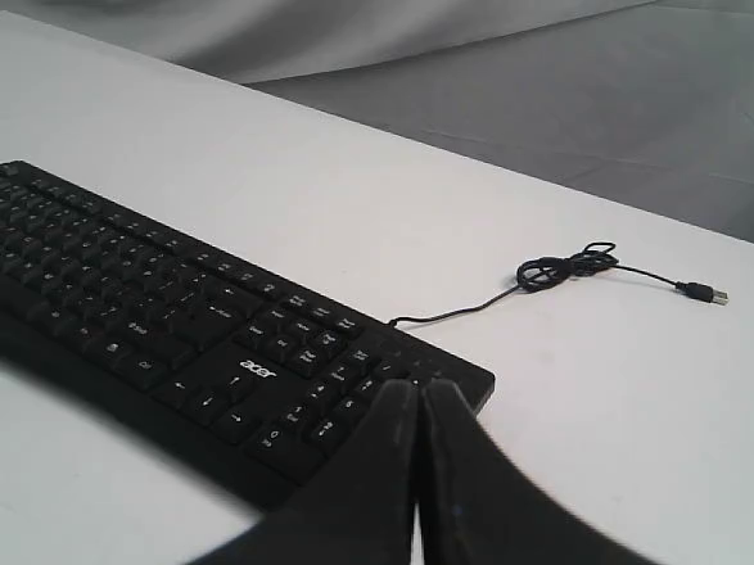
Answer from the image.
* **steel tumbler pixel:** Not in this picture.
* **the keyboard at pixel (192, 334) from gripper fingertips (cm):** 27.8
